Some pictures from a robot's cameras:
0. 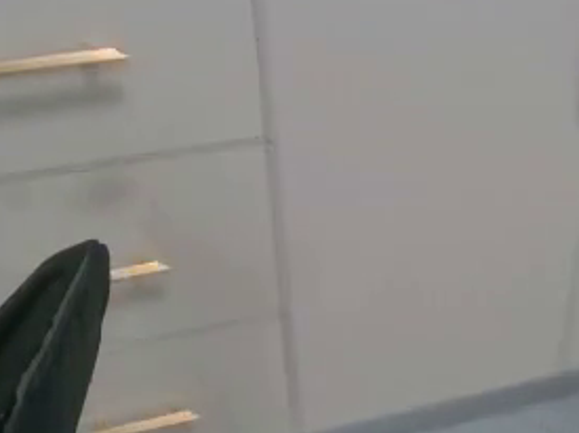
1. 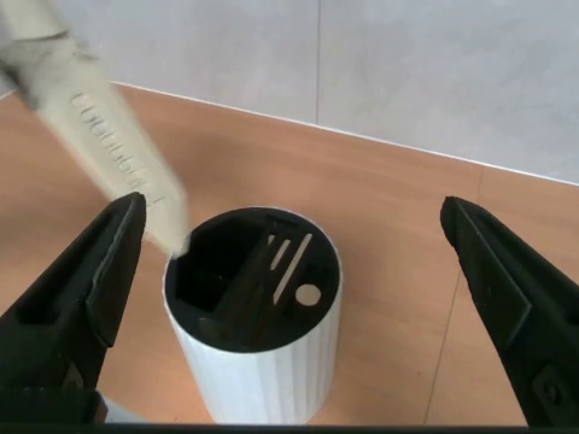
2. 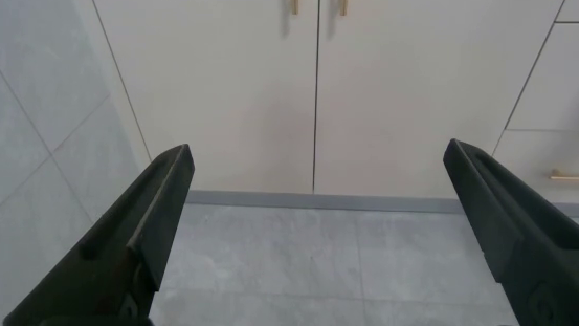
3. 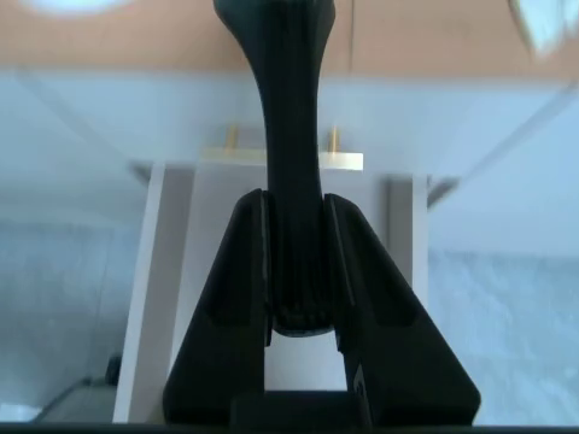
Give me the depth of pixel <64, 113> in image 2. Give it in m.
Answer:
about 0.575 metres
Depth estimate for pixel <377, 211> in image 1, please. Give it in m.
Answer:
about 0.610 metres
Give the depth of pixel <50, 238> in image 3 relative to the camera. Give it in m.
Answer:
about 1.010 metres
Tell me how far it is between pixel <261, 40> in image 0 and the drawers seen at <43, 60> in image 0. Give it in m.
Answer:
about 0.191 metres
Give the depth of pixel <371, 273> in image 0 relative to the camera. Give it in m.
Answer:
about 0.828 metres
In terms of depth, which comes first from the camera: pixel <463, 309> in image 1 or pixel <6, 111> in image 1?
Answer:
pixel <463, 309> in image 1
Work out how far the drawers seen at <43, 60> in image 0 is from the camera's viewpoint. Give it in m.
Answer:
about 0.605 metres
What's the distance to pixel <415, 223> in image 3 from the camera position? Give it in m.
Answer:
about 0.471 metres
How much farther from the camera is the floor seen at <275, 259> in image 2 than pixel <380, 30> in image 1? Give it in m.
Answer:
0.271 metres
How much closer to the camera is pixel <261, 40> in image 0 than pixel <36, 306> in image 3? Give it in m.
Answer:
0.320 metres
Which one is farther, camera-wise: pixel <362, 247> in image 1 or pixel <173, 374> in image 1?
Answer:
pixel <362, 247> in image 1
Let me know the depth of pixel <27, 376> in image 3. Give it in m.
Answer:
about 0.940 metres
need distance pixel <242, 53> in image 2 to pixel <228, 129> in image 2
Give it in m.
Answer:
about 0.179 metres
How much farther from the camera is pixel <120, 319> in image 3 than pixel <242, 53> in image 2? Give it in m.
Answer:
0.325 metres
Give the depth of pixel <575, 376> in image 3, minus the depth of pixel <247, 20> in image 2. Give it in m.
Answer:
0.349 metres
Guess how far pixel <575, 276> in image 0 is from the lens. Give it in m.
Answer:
about 0.926 metres
